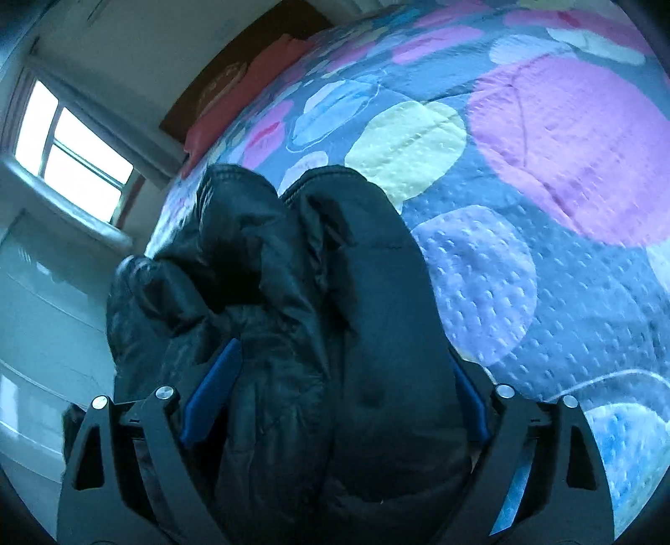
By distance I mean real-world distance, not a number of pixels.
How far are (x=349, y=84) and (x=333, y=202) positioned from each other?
0.28 m

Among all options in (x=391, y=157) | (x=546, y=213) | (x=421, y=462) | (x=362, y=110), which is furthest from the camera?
(x=362, y=110)

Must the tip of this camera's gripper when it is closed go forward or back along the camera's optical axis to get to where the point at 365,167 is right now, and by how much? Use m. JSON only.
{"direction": "forward", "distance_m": 0.051}

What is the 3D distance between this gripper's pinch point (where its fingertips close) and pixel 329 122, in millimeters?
244

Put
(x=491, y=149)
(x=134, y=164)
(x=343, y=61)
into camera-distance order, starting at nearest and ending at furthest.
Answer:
(x=491, y=149) < (x=343, y=61) < (x=134, y=164)

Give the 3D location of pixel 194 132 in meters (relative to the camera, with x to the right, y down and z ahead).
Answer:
(-0.807, -0.793, 1.153)

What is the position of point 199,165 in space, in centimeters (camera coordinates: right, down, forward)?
(-62.2, -48.4, 98.6)

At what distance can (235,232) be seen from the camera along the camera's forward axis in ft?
0.34

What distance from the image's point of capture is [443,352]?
0.257 feet

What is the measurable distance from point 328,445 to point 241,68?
58.43 inches

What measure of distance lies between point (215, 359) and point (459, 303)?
10.1 centimetres

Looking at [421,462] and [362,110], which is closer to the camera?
[421,462]

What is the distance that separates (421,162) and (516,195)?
2.62 inches

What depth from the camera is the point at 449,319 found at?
0.10 meters

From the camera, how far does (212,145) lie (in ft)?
3.45

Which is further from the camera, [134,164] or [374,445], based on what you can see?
[134,164]

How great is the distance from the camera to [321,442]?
0.243 feet

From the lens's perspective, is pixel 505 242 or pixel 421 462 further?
pixel 505 242

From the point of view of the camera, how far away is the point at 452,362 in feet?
0.26

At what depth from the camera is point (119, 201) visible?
1.62m

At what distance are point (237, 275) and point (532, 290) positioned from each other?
0.13 m

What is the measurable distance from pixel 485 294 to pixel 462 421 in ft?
0.17

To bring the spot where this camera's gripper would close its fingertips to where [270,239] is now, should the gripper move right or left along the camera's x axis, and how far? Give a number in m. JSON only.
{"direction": "left", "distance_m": 0.028}

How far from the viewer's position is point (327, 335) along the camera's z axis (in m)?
0.09

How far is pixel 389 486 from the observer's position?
0.194 feet

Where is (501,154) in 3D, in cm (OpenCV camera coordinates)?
(9.1, -6.5, 10.9)

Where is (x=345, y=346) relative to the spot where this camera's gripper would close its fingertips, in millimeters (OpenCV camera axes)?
(2, -11, -42)
